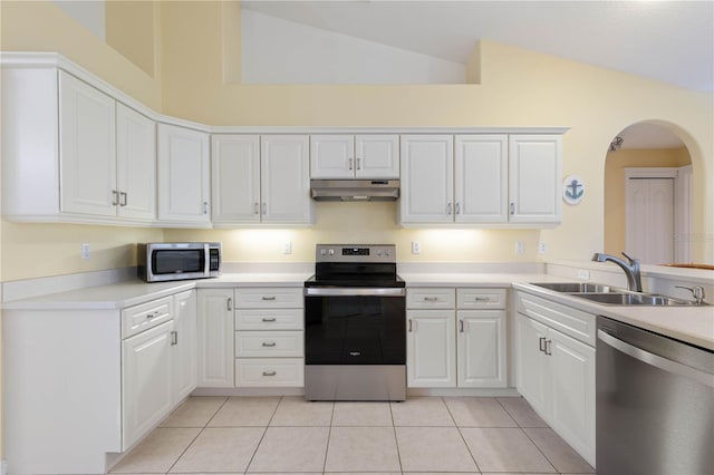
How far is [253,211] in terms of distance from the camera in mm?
3000

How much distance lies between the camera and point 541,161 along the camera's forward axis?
2973 millimetres

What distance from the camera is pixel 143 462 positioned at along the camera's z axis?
6.59 feet

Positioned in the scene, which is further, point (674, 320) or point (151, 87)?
point (151, 87)

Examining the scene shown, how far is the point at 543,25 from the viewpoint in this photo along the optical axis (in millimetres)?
2918

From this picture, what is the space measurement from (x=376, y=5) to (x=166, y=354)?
10.5 ft

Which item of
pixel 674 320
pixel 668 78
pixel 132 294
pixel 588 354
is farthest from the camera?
pixel 668 78

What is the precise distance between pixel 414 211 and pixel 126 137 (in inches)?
85.4

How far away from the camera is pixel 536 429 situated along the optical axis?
7.59 ft

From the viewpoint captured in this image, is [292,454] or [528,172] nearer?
[292,454]

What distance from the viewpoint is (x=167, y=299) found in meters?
2.39

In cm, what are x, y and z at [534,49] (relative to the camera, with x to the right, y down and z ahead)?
(163, -172, 324)

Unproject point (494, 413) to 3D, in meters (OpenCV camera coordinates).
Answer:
(0.99, 1.26, 2.54)

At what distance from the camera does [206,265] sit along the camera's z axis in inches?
114

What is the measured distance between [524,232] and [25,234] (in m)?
3.69

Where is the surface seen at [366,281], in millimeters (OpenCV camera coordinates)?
(75, 350, 2803)

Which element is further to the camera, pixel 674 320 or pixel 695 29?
pixel 695 29

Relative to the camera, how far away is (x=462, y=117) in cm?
327

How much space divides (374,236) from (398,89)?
1391 mm

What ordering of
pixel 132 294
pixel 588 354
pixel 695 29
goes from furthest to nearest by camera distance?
pixel 695 29 > pixel 132 294 > pixel 588 354

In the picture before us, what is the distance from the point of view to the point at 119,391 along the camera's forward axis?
1.89 meters

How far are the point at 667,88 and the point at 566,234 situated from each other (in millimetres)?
1604

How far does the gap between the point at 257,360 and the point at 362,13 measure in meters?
3.13
